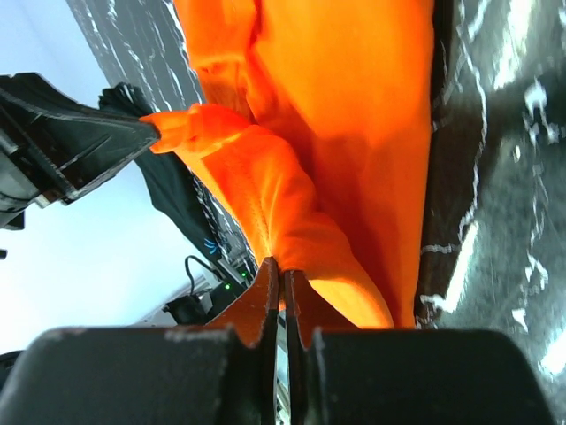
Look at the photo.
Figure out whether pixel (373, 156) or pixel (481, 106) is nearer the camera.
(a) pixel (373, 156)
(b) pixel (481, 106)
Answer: b
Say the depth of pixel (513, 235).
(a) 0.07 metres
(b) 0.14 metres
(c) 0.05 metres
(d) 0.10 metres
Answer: b
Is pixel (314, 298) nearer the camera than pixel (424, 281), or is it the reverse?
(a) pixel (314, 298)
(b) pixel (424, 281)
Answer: a
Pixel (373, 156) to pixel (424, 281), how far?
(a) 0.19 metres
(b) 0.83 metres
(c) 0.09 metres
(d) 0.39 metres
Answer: c
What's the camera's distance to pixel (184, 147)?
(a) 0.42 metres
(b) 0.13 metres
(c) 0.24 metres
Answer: c
